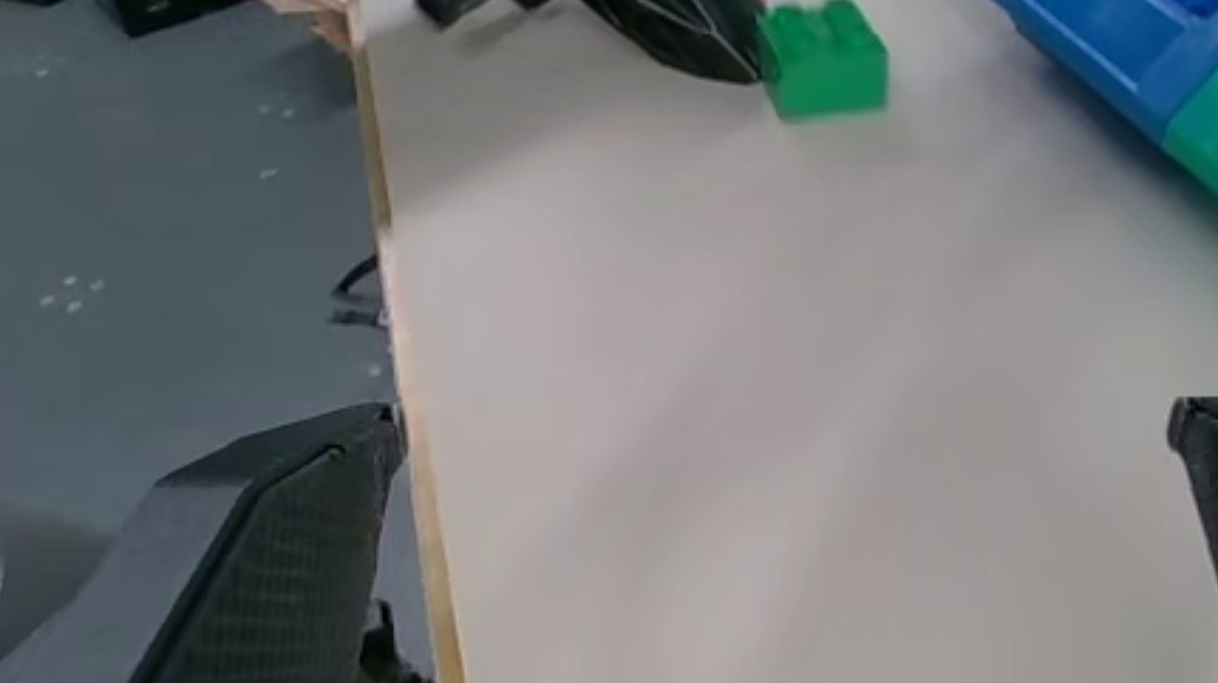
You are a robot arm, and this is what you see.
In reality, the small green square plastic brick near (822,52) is 36 mm wide.
